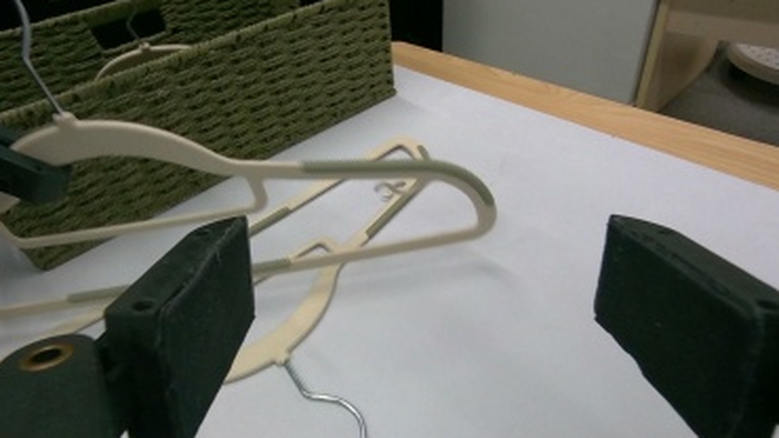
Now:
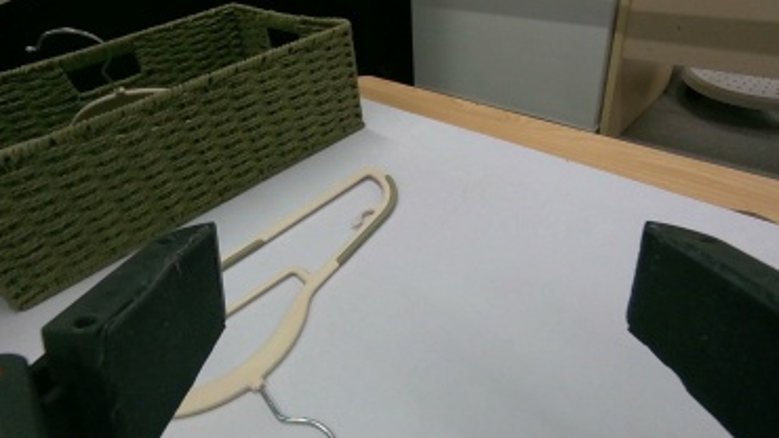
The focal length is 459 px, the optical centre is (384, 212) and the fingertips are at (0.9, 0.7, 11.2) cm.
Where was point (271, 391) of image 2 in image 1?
[296, 365]
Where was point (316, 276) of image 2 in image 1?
[344, 248]
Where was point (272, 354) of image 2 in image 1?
[298, 327]
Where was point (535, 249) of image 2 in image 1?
[578, 229]
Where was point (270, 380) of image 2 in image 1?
[295, 354]
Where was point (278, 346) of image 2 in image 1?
[305, 319]
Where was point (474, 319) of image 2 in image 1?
[510, 300]
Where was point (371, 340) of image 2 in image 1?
[401, 317]
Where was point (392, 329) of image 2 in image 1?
[423, 307]
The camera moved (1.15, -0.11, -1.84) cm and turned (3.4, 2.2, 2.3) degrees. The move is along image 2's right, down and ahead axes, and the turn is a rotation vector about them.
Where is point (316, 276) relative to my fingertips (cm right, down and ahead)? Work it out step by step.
In image 1: (344, 248)
Lens distortion: small
Without the rotation = (344, 248) rotated by (-3.4, -2.2, -2.3) degrees = (328, 278)
Shift in x = 328 − 316 = 12 px
Pixels from centre = 328 − 384 = -56 px
Depth = (focal length × move right − pixels from centre × move ahead) / shift = (459 × 1.15 − (-56) × (-1.84)) / 12 = (527.85 − 103.04) / 12 = 424.81 / 12 = 35.4 cm
Right of the camera = (x − centre x) × depth / focal length = (316 − 384) × 35.4 / 459 = -5.2 cm
Down from the camera = (y − centre y) × depth / focal length = (276 − 212) × 35.4 / 459 = 4.9 cm
Offset = (right, down, depth) − fingertips = (-5.2, 4.9, 35.4) − (0.9, 0.7, 11.2) = (-6.1, 4.2, 24.2) cm
Is that point where the fingertips would close? no
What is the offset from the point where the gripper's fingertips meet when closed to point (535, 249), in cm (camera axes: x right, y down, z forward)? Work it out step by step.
In image 1: (578, 229)
Lens distortion: small
Without the rotation = (578, 229) rotated by (-3.4, -2.2, -2.3) degrees = (559, 249)
Shift in x = 559 − 535 = 24 px
Pixels from centre = 559 − 384 = 175 px
Depth = (focal length × move right − pixels from centre × move ahead) / shift = (459 × 1.15 − 175 × (-1.84)) / 24 = (527.85 − (-322)) / 24 = 849.85 / 24 = 35.4 cm
Right of the camera = (x − centre x) × depth / focal length = (535 − 384) × 35.4 / 459 = 11.6 cm
Down from the camera = (y − centre y) × depth / focal length = (249 − 212) × 35.4 / 459 = 2.9 cm
Offset = (right, down, depth) − fingertips = (11.6, 2.9, 35.4) − (0.9, 0.7, 11.2) = (10.7, 2.2, 24.2) cm
Is that point where the fingertips would close? no
